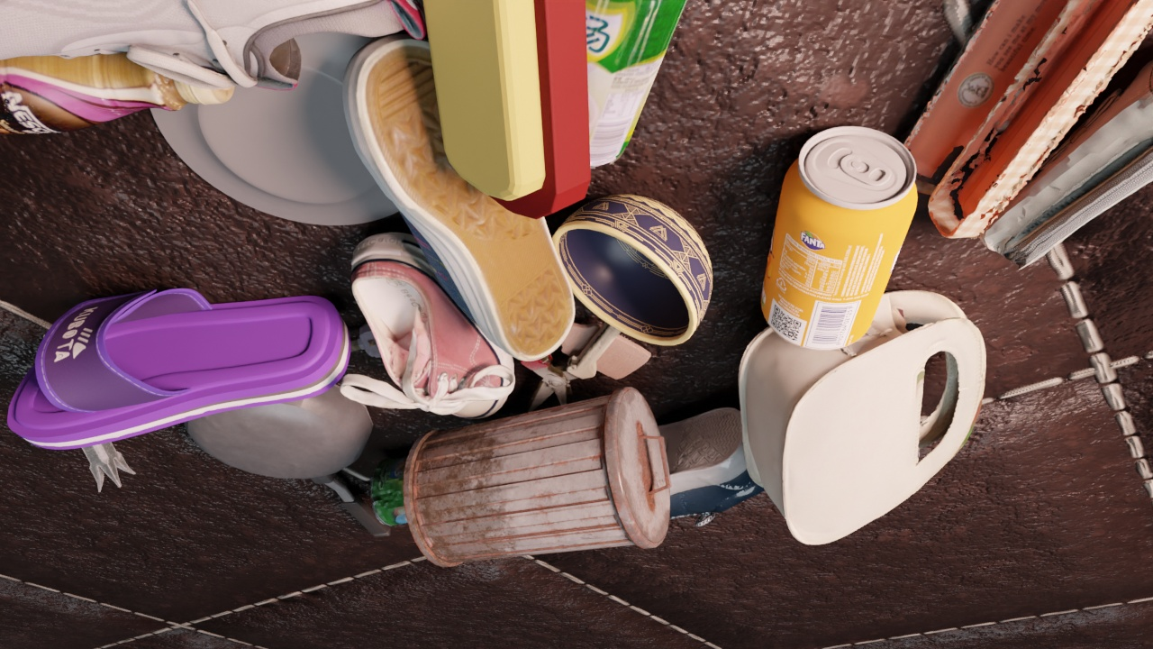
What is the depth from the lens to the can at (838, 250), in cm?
53.9
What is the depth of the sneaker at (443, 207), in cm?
52.3
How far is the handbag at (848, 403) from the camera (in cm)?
66.0
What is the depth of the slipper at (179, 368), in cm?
62.8
